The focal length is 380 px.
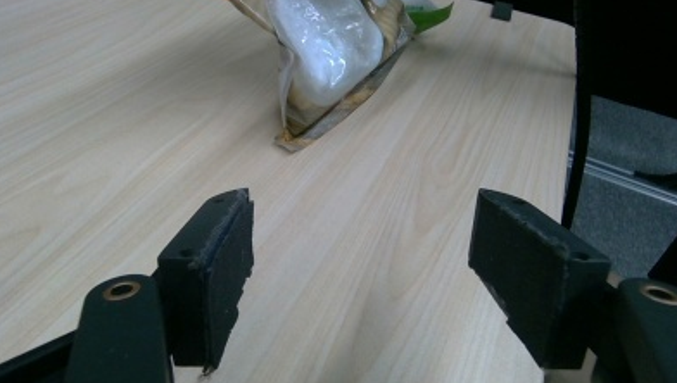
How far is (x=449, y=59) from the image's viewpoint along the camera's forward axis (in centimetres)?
33.5

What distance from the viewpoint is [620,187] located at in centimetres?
118.9

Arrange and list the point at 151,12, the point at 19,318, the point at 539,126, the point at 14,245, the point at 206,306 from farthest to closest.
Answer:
the point at 151,12, the point at 539,126, the point at 14,245, the point at 19,318, the point at 206,306

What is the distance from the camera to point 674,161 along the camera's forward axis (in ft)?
4.266

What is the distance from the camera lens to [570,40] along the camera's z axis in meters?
0.384

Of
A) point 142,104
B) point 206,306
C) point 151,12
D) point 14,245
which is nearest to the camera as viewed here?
point 206,306

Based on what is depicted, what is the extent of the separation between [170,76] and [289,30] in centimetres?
11.4

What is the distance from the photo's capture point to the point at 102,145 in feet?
0.736

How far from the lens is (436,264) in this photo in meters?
0.189

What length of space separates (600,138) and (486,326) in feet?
4.882

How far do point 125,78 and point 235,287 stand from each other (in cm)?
25.5

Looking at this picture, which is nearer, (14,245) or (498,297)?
(498,297)

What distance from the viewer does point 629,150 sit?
1318 mm

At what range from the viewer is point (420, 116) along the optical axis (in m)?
0.273

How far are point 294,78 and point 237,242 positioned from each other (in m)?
0.165

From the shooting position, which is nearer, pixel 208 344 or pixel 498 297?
pixel 208 344

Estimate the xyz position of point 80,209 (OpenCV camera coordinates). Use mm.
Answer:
(-135, 10, 192)

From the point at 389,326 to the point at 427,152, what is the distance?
123 mm

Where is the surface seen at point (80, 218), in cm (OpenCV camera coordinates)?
(-13.2, 1.4, 18.8)

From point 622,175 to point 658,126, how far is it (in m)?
0.401

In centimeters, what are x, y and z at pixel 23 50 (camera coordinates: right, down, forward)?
(-24.7, -11.0, 28.6)

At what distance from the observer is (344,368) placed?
0.151 metres

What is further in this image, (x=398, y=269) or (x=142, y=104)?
(x=142, y=104)
